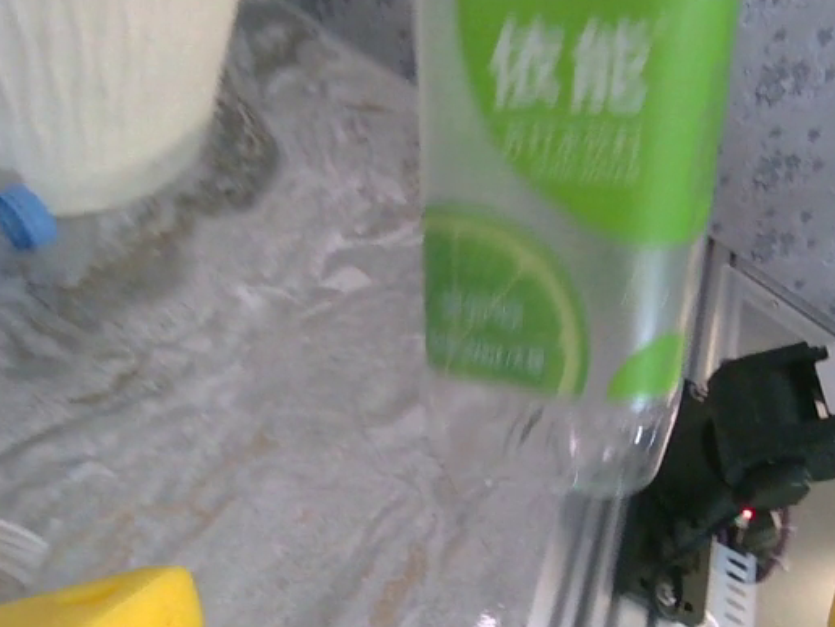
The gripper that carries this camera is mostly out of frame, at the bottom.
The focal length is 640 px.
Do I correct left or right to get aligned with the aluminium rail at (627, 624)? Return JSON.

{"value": "right"}

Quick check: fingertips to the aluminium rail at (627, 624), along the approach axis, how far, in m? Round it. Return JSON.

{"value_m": 0.23}

